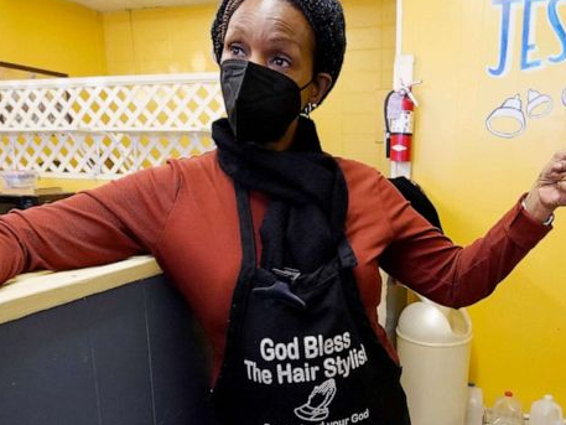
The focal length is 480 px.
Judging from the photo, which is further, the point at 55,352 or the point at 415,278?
the point at 415,278

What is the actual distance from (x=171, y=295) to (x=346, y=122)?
3.73m

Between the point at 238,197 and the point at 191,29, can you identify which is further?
the point at 191,29

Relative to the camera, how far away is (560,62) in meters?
1.95

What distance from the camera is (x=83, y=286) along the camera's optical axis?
70cm

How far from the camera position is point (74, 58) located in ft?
16.9

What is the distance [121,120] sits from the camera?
125 inches

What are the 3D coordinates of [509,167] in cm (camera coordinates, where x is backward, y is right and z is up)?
(-208, 106, 20)

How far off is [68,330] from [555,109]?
2.05 m

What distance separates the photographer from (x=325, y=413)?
728 millimetres

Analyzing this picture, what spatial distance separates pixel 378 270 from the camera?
2.82 ft

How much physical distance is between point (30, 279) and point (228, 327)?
267mm

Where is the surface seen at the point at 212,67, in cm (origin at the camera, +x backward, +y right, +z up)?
(-504, -60, 137)

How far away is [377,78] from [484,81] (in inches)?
88.8

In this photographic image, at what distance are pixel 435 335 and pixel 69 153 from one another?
8.50ft

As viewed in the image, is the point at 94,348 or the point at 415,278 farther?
the point at 415,278

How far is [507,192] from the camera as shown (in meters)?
2.09

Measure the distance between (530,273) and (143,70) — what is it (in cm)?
437

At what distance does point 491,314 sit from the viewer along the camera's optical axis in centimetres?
215

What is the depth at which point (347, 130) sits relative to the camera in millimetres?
4400

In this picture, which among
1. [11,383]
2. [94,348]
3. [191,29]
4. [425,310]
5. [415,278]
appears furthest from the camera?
[191,29]

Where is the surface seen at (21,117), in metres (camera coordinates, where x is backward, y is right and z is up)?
(-3.49, -1.59, 0.57)

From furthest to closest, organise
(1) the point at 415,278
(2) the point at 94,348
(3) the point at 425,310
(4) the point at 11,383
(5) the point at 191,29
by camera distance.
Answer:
(5) the point at 191,29 → (3) the point at 425,310 → (1) the point at 415,278 → (2) the point at 94,348 → (4) the point at 11,383
